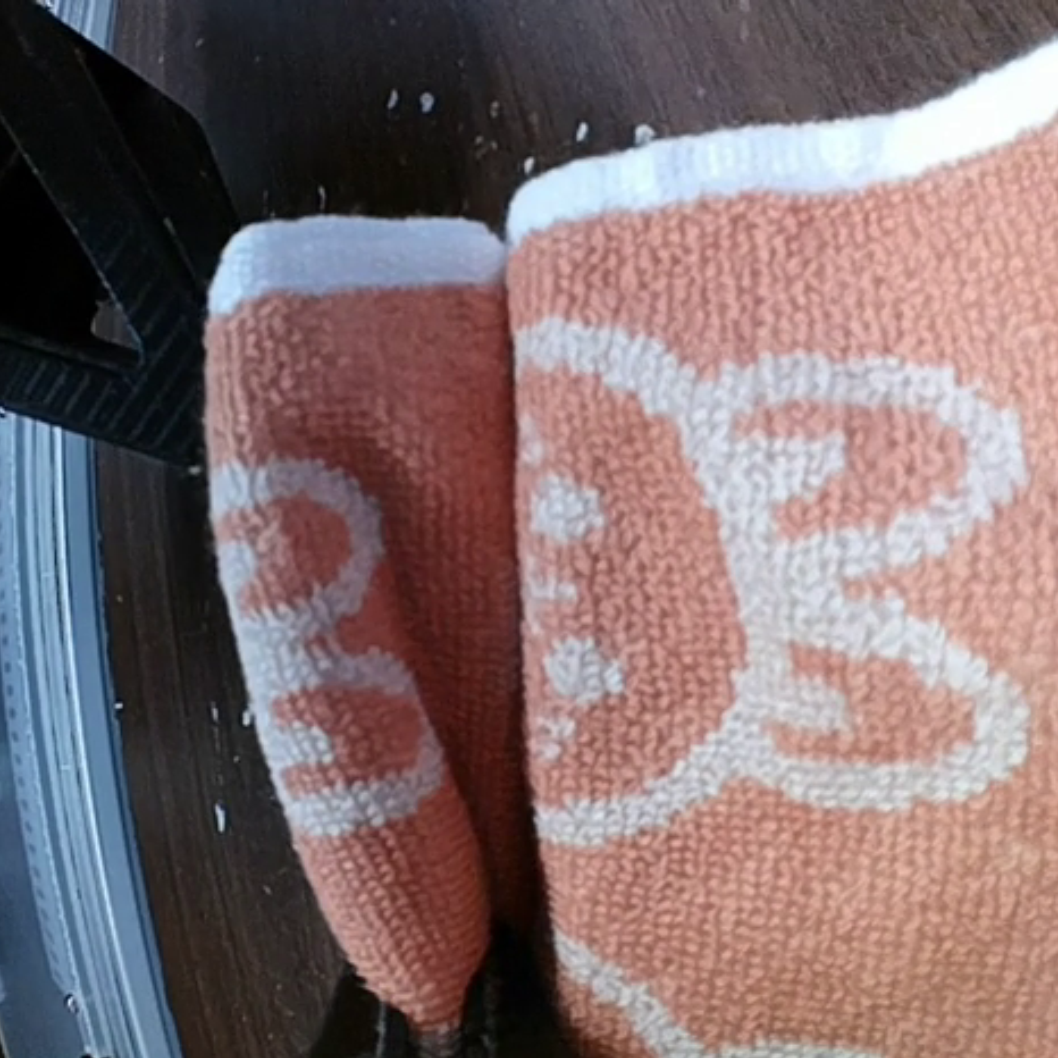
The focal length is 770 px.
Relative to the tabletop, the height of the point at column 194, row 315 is 34 mm.
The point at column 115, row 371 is 42 mm above the tabletop.
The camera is 77 mm above the tabletop.
